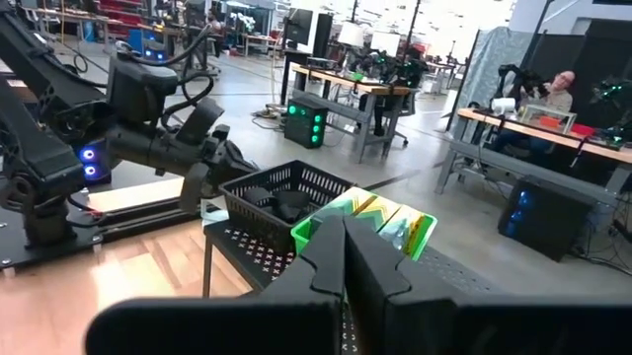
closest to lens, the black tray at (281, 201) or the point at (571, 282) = The black tray at (281, 201)
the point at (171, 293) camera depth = 0.47 m
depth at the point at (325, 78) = 3.47 m
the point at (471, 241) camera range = 2.42 m
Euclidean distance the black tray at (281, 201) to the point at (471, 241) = 2.39 m
